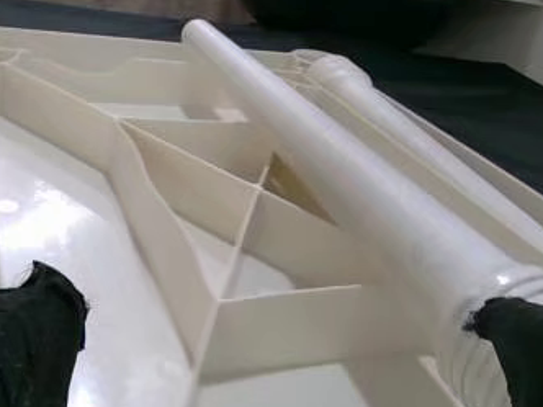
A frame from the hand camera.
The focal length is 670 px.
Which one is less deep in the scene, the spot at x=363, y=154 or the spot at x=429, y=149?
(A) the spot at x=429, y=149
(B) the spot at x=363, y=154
B
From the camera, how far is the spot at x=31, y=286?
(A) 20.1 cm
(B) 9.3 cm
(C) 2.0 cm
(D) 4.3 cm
B
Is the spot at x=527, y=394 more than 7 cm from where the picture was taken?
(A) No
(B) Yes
B
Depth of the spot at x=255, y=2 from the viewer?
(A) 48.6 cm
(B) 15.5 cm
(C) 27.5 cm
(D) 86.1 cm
D
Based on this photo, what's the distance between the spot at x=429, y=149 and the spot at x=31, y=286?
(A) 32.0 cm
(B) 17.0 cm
A
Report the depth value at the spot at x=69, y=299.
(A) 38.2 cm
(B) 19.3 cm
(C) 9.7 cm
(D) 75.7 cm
C
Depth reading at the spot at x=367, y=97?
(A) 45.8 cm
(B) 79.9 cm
A
